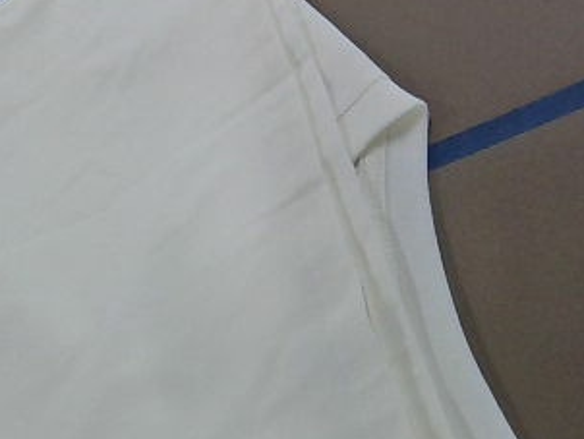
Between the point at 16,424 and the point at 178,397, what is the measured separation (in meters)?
0.088

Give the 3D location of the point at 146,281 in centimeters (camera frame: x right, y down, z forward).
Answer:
(-6.4, 2.7, 39.1)

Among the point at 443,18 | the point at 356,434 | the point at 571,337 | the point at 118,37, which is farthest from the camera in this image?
the point at 118,37

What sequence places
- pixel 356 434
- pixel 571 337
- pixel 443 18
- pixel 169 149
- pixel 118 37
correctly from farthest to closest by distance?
pixel 118 37 → pixel 169 149 → pixel 443 18 → pixel 356 434 → pixel 571 337

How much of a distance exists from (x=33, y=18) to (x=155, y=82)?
0.098m

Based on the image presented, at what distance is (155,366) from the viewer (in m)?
0.377

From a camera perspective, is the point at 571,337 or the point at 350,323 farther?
the point at 350,323

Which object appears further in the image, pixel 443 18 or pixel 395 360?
pixel 443 18

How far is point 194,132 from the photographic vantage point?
40.1 cm

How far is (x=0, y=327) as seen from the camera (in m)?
0.424

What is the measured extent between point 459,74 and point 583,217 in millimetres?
75

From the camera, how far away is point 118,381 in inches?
15.08

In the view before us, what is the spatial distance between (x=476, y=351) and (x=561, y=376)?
0.030 m

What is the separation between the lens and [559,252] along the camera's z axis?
312 millimetres

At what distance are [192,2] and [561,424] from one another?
0.820 feet

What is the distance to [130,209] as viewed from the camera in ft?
1.333

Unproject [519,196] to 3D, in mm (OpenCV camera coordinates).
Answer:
(82, -8, 324)

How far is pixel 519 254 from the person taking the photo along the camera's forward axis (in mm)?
319

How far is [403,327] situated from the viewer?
32.9 cm

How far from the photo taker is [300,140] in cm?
37.1

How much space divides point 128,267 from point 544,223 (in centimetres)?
18.2

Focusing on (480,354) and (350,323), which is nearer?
(480,354)

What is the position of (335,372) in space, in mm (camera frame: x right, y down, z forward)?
(16, 57, 337)
